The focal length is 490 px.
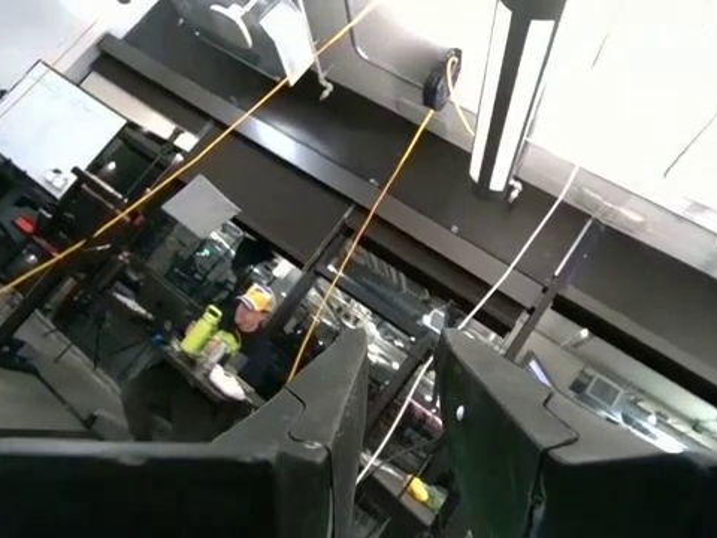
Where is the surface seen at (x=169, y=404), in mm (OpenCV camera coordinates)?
(-1079, 772, 2724)

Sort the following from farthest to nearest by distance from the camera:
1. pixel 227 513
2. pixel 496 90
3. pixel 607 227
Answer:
pixel 607 227 > pixel 496 90 > pixel 227 513

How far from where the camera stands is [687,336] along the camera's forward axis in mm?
3188

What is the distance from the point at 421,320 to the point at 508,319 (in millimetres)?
616

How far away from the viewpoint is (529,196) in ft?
11.801

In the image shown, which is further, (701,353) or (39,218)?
(701,353)

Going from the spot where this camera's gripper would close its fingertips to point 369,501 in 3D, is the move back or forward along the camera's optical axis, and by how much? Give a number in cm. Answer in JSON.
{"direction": "forward", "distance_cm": 115.0}

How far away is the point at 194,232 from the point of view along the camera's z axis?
140.72 inches

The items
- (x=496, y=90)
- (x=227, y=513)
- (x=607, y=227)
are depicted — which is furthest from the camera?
(x=607, y=227)

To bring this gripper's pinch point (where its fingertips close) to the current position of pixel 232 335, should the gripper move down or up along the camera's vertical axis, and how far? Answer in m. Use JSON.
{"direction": "down", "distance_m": 0.367}

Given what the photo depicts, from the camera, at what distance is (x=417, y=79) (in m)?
3.498

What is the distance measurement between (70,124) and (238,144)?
1.284 m

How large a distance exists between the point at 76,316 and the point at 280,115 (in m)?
2.258

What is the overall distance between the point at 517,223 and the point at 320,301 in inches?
61.61

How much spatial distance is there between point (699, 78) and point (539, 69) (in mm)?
875

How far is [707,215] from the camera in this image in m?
2.852

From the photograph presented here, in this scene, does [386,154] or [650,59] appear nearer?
[650,59]

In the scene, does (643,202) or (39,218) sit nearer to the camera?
(39,218)

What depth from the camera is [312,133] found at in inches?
153.97

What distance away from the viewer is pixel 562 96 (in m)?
2.733

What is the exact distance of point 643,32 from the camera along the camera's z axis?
2.174m

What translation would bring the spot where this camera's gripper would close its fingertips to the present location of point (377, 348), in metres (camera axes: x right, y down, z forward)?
(0.127, 0.569, 3.464)

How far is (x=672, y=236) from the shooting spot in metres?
3.160

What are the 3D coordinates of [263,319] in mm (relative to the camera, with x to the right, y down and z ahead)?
(-564, 297, 2863)

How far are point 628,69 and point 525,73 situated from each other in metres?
0.770

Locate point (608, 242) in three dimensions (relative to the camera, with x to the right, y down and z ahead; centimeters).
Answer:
(175.3, -18.3, 342.2)

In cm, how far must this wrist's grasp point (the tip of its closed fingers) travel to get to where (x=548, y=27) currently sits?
194.0
